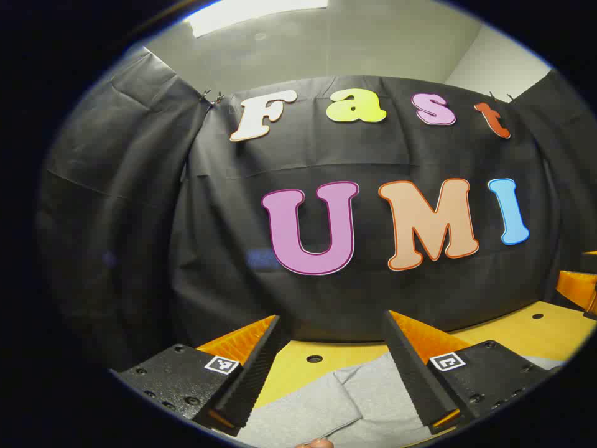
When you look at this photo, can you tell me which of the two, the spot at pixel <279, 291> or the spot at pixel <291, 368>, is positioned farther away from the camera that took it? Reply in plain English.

The spot at pixel <279, 291>, I'd say.

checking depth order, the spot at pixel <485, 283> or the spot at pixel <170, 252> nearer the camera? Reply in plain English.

The spot at pixel <485, 283> is closest.

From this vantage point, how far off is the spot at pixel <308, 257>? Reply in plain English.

Roughly 23.8 inches from the viewpoint.

